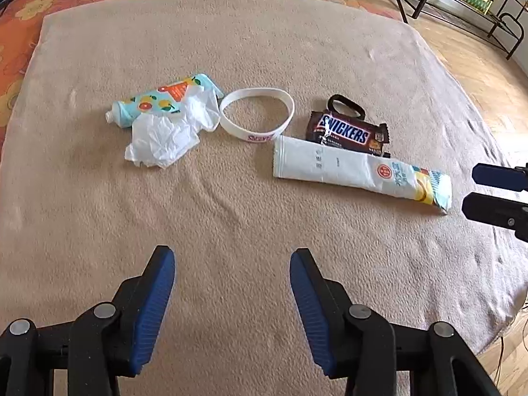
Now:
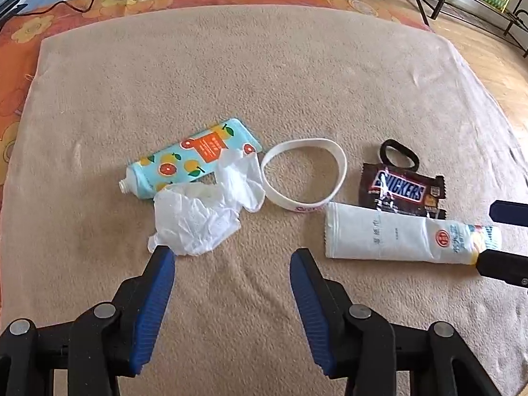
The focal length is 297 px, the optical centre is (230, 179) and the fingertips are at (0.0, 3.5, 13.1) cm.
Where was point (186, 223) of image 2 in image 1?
[155, 134]
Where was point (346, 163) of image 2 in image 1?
[294, 108]
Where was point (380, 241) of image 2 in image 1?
[322, 166]
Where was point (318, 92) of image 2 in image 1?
[276, 58]
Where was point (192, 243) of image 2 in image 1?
[160, 150]
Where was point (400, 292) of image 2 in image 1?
[345, 215]
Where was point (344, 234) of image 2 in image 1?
[289, 159]
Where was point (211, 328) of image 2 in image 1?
[172, 227]
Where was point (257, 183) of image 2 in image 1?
[214, 112]
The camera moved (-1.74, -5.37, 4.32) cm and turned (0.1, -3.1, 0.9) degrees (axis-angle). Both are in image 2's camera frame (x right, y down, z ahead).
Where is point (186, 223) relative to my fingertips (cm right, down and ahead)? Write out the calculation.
Match in image 1: (155, 134)
Lens distortion: small
With the camera's turn undone = (155, 134) rotated by (-0.1, 3.1, -0.9) degrees = (171, 136)
Parallax in y = 136 - 223 = -87 px
Pixels from centre = 136 - 179 = -43 px
Depth = (focal length · move down - pixels from centre · move ahead) / parallax = (297 · (-5.37) - (-43) · 4.32) / (-87) = (-1594.89 - (-185.76)) / (-87) = -1409.13 / (-87) = 16.2 cm
Right of the camera = (x - centre x) · depth / focal length = (186 - 230) · 16.2 / 297 = -2.4 cm
Down from the camera = (y - centre y) · depth / focal length = (223 - 179) · 16.2 / 297 = 2.4 cm
From the fingertips = (right, down, depth) - fingertips = (-2.4, 2.4, 16.2) - (0.0, 3.5, 13.1) = (-2.4, -1.1, 3.1) cm
Between the fingers? no
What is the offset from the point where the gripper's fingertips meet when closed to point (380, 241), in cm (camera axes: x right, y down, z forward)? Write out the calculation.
Match in image 1: (322, 166)
Lens distortion: too large to triangulate
Estimated depth ≈ 18.2 cm
Right of the camera ≈ 10.3 cm
Down from the camera ≈ 4.2 cm
From the fingertips = (right, down, depth) - fingertips = (10.3, 4.2, 18.2) - (0.0, 3.5, 13.1) = (10.3, 0.7, 5.1) cm
Between the fingers? no
